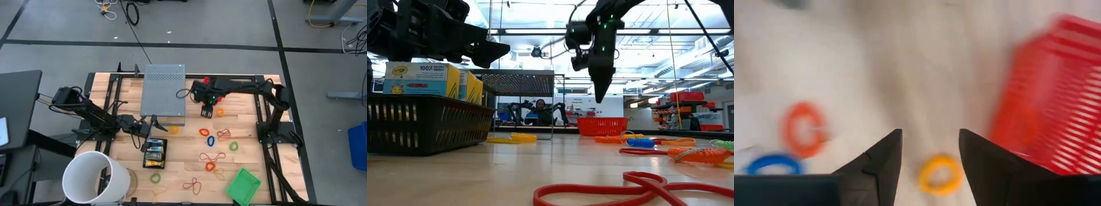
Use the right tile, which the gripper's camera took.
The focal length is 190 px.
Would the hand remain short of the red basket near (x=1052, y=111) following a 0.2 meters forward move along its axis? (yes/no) no
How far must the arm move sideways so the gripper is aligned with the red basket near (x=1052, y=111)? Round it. right: 0.15 meters
